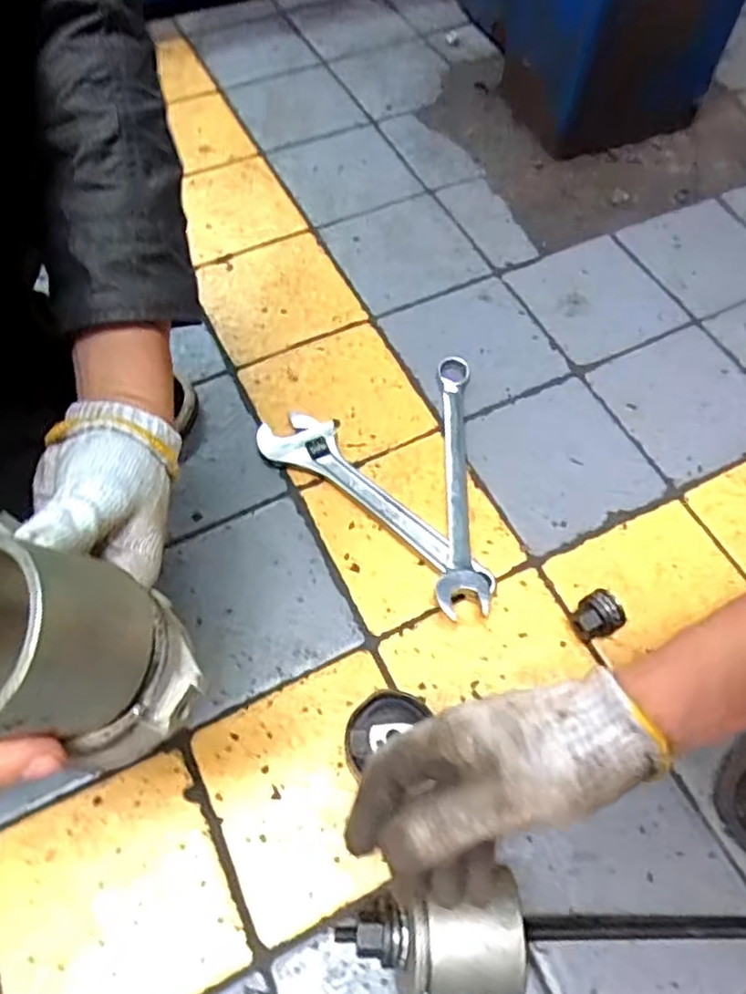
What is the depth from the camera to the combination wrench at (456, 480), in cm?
58.7
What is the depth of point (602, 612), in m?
0.50
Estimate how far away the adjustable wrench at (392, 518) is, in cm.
57.7
